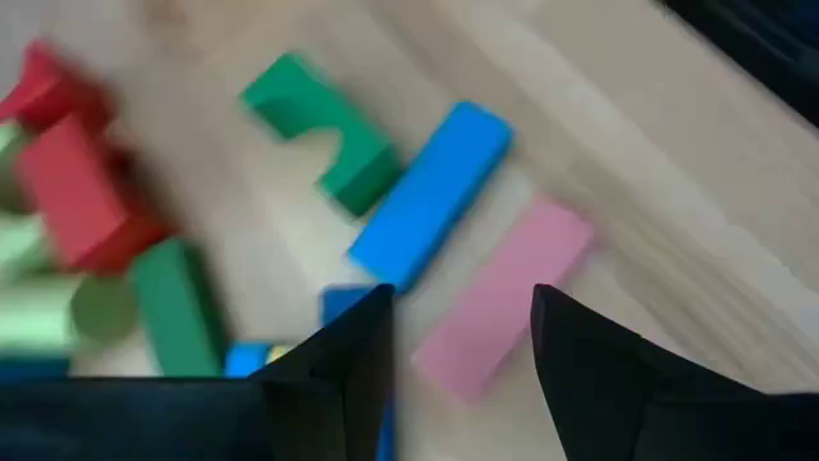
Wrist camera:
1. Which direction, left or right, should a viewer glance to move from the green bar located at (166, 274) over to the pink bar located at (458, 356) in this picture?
right
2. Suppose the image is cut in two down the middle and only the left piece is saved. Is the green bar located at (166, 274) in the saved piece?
yes
